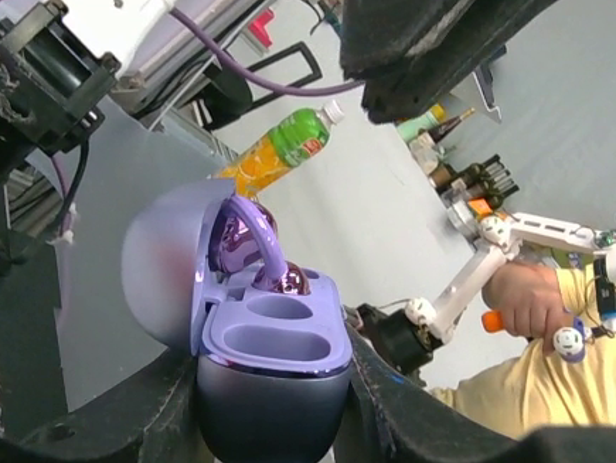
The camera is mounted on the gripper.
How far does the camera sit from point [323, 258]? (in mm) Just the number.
2502
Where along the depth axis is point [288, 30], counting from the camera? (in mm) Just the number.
2331
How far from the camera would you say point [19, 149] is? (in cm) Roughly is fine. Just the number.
40
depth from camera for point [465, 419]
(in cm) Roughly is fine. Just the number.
8
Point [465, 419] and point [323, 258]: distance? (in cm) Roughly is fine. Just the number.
242
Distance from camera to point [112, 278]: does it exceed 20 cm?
yes
